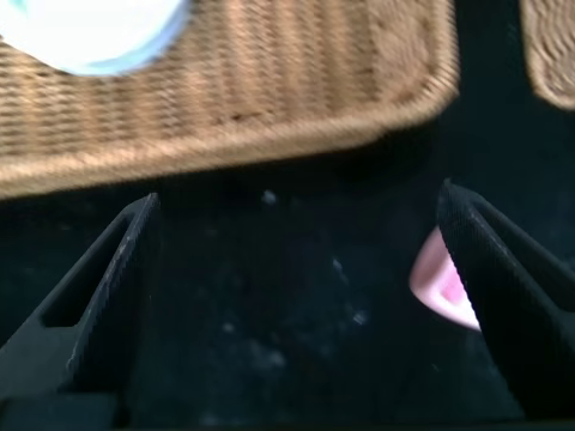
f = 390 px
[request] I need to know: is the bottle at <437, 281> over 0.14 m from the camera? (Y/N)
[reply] Y
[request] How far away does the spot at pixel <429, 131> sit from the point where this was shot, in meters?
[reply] around 0.242 m
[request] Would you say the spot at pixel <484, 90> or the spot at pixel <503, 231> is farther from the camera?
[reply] the spot at pixel <484, 90>
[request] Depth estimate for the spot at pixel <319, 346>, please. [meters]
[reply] around 0.234 m
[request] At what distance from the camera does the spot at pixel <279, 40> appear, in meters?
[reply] around 0.221 m
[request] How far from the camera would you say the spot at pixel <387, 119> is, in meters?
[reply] around 0.168 m
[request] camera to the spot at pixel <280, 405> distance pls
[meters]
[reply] around 0.230 m
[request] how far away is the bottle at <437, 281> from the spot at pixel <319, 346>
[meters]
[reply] around 0.078 m
